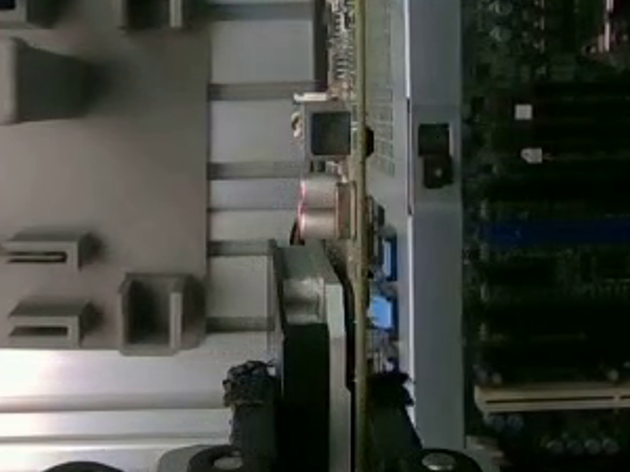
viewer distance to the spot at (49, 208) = 40.8 cm
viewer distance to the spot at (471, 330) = 42.0 cm
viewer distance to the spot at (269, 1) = 40.5 cm
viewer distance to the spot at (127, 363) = 42.9 cm
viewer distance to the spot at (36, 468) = 43.4 cm
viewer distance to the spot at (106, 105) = 40.3 cm
